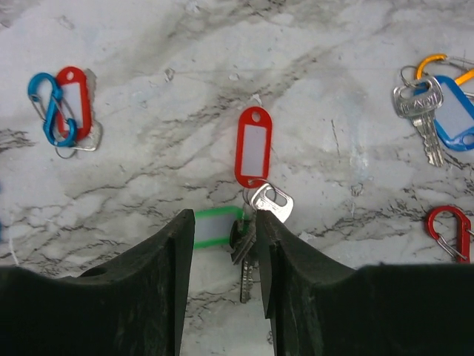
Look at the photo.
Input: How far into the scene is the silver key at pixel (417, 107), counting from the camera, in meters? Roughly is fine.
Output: about 0.17 meters
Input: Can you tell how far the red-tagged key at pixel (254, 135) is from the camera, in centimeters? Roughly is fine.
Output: about 18 centimeters
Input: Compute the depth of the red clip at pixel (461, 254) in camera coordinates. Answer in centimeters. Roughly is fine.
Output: about 17 centimeters
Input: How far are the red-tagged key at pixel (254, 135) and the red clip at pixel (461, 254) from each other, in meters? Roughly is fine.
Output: about 0.14 meters
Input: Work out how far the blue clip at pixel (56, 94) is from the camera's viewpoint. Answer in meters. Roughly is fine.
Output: about 0.18 meters
